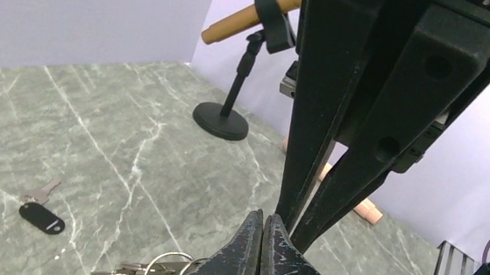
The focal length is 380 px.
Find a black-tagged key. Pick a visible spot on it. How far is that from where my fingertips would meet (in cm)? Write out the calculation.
Where the fingertips would meet: pixel (266, 221), depth ≈ 14.9 cm
Black-tagged key: pixel (33, 211), depth ≈ 39.0 cm
Ahead = object depth − fingertip depth = 39.0 − 14.9 = 24.1 cm
Right of the fingertips ≈ -25.2 cm
Down from the fingertips ≈ 1.9 cm
Total distance = √(ahead² + right² + down²) = √(24.1² + (-25.2)² + 1.9²) = 34.9 cm
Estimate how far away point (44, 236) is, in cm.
37.9
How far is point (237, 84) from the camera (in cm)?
68.7
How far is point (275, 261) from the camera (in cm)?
9.3
